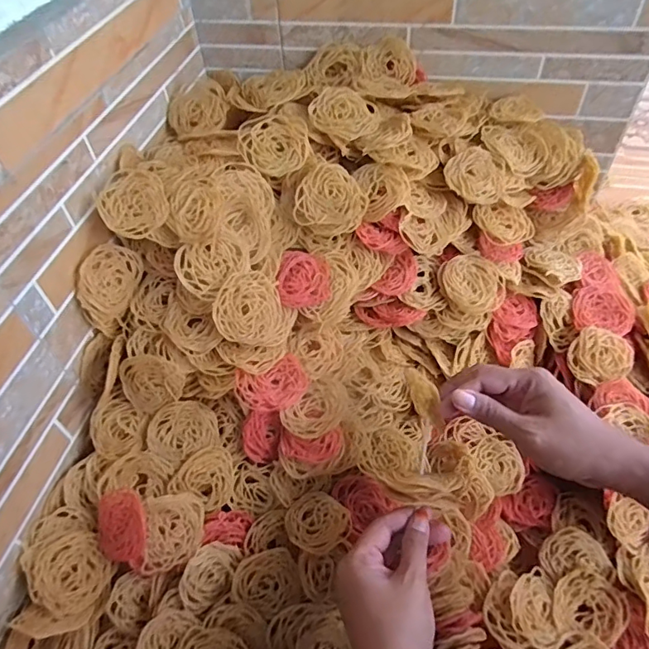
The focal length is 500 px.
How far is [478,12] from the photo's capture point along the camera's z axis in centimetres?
51.4

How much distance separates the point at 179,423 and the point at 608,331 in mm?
434

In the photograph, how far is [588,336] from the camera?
0.50m

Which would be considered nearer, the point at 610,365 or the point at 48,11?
the point at 48,11

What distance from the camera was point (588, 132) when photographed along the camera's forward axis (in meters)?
0.58

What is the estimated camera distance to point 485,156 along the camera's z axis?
50.3cm

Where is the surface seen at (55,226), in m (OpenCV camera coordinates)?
(-0.216, -0.079, 0.398)

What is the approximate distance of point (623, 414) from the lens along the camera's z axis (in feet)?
1.59

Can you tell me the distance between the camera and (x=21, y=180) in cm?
35.7

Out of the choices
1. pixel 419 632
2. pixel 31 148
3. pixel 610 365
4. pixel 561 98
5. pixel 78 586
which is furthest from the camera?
pixel 561 98

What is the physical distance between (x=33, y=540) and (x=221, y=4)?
57.5 centimetres

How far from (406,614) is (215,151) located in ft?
1.38

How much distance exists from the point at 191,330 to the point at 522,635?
0.40 m

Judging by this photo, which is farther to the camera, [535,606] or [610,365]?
[610,365]

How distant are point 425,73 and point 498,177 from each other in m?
0.17

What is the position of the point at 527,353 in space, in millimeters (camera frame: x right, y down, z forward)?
(213, 31, 518)

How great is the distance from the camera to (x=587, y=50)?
0.52 metres

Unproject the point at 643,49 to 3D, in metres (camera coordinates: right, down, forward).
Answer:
(0.326, -0.281, 0.506)

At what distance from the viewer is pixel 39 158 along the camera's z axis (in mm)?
372

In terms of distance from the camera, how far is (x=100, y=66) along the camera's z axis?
0.43m

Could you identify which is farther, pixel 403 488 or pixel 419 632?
pixel 403 488

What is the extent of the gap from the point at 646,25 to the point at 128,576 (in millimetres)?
718

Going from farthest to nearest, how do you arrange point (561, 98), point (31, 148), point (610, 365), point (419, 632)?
point (561, 98), point (610, 365), point (31, 148), point (419, 632)
